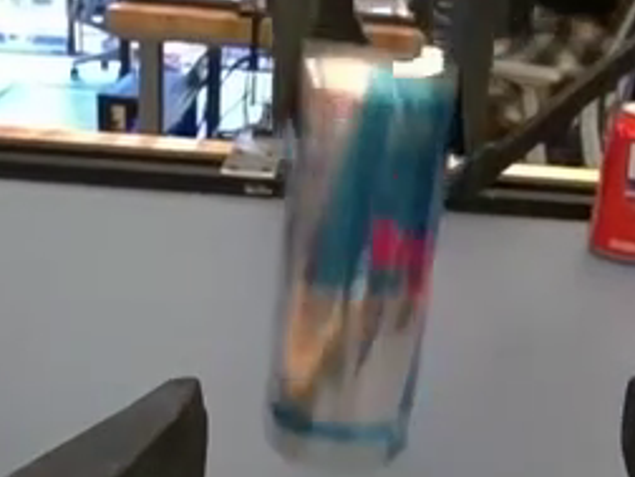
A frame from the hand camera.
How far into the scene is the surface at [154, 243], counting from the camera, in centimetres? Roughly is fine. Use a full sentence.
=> From where the picture was taken, the surface at [154, 243] is about 66 centimetres away.
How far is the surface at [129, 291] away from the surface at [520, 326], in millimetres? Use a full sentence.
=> A straight line from the surface at [129, 291] to the surface at [520, 326] would be 274 millimetres long.
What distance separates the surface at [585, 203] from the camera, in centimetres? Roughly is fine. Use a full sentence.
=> The surface at [585, 203] lies at roughly 78 centimetres from the camera.
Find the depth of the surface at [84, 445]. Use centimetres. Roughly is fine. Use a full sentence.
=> The estimated depth of the surface at [84, 445] from the camera is 8 centimetres.
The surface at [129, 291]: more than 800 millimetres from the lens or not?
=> no
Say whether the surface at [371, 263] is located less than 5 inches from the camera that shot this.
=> no
